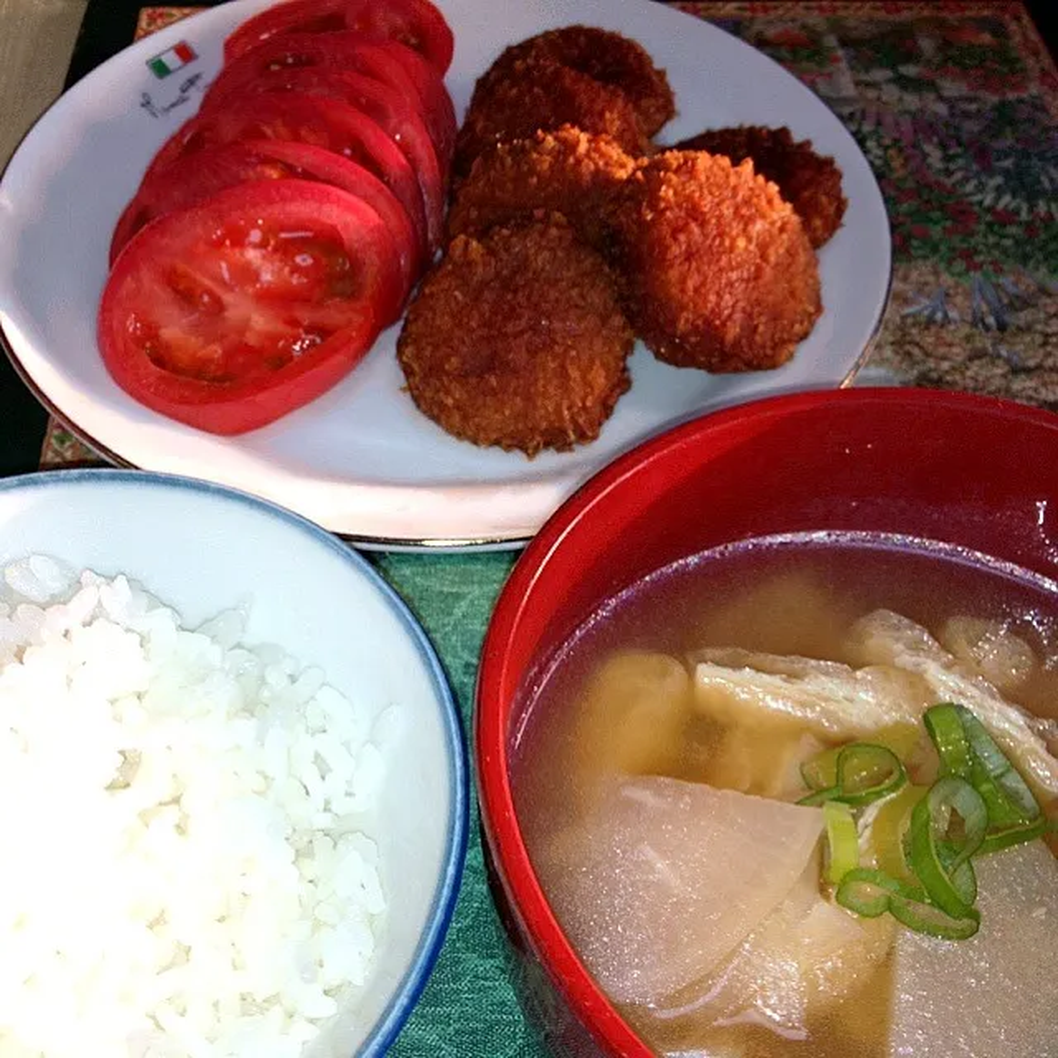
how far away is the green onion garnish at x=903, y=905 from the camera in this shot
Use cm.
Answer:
31.6 cm
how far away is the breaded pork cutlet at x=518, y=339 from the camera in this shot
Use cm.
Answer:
45.0 cm
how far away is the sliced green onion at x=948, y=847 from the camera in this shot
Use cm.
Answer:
31.9 cm
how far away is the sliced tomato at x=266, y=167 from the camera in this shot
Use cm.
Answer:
46.3 cm
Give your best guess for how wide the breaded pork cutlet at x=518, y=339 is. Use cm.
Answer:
5.8 cm
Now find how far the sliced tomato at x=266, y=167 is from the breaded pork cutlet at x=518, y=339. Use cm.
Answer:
7.9 cm
